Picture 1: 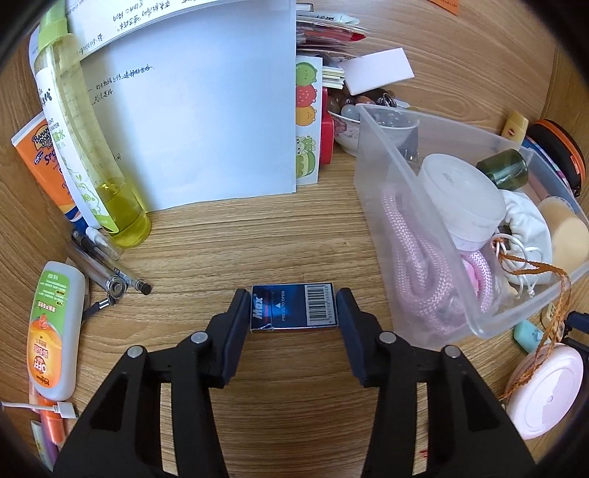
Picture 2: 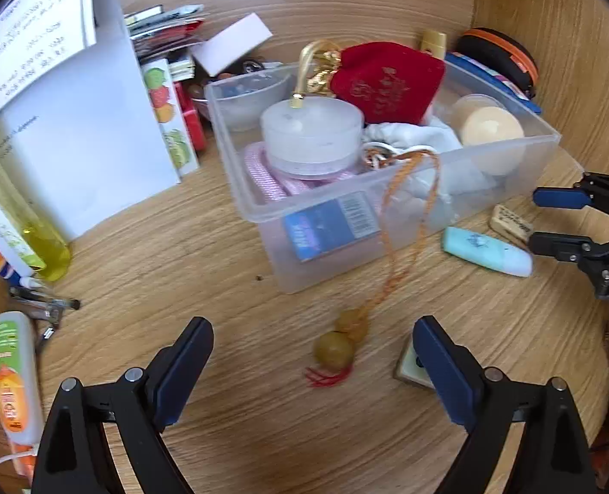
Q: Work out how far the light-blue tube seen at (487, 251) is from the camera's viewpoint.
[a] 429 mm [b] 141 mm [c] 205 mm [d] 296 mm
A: b
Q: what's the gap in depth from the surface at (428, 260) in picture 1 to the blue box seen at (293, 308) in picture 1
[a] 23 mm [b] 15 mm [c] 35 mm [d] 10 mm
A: c
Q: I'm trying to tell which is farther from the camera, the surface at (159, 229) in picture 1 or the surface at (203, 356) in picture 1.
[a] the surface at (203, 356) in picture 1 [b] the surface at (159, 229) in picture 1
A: b
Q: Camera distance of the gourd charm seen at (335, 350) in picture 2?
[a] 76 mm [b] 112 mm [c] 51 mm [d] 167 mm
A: b
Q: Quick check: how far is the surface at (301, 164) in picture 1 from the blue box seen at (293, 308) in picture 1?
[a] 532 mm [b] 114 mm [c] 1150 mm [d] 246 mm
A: b
